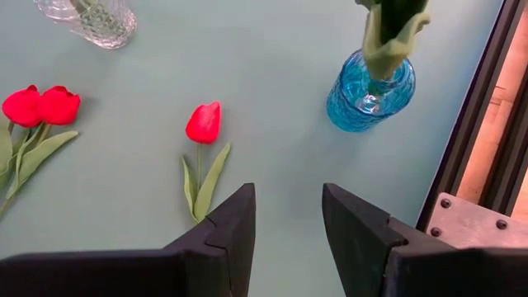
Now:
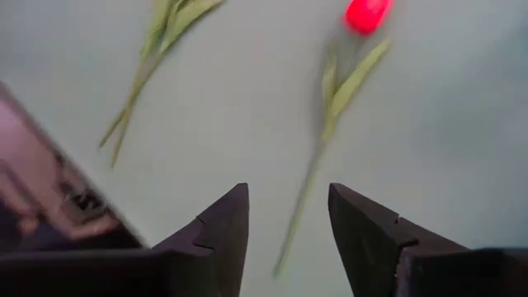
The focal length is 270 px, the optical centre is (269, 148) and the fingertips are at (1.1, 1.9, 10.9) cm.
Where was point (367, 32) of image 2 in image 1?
[210, 142]
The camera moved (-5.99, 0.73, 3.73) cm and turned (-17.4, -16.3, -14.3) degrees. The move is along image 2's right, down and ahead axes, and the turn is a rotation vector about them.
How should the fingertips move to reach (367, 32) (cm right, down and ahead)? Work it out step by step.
Same point in image 1: (210, 142)
Lens distortion: small
With the camera's turn undone = (210, 142) rotated by (17.4, 16.3, 14.3) degrees = (300, 53)
Shift in x = 300 - 367 = -67 px
Pixels from centre = 300 - 269 = 31 px
Depth = (focal length * move right - pixels from centre * move ahead) / shift = (270 * (-5.99) - 31 * 3.73) / (-67) = (-1617.3 - 115.63) / (-67) = -1732.93 / (-67) = 25.9 cm
Right of the camera = (x - centre x) * depth / focal length = (367 - 269) * 25.9 / 270 = 9.4 cm
Down from the camera = (y - centre y) * depth / focal length = (32 - 148) * 25.9 / 270 = -11.1 cm
Offset = (right, down, depth) - fingertips = (9.4, -11.1, 25.9) - (1.1, 1.9, 10.9) = (8.3, -13.0, 15.0) cm
Between the fingers? no
